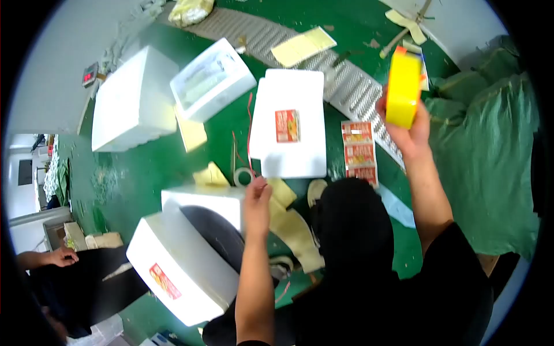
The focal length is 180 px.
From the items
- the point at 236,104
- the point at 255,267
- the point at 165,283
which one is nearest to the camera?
the point at 255,267

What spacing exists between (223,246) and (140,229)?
27.5 centimetres

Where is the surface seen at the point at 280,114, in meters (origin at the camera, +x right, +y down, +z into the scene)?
(0.022, -0.224, 0.654)

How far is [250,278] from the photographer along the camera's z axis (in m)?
0.333

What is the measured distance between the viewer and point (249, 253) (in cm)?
36.0

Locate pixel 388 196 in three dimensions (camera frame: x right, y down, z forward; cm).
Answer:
(52.9, 10.9, 70.2)

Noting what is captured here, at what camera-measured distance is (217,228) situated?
0.541 m

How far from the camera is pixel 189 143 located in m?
0.839

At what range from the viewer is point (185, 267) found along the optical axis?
0.467m

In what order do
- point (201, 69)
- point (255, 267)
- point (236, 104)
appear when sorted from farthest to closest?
point (236, 104) → point (201, 69) → point (255, 267)

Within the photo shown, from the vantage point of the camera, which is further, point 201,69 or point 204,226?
point 201,69

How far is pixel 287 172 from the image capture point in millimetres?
698

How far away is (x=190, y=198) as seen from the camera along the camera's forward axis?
571 millimetres

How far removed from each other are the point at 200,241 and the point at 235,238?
0.435 feet

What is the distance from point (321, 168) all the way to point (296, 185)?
147mm

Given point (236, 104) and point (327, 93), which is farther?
point (236, 104)

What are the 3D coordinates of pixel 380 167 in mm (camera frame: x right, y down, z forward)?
(476, -26, 701)

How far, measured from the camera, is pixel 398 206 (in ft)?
2.246

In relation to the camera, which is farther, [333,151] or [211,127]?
[211,127]

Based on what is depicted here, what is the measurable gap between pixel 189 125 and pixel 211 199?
1.559 ft

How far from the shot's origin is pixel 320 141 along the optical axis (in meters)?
0.651

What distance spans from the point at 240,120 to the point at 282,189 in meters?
0.371

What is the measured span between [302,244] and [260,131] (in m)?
0.513
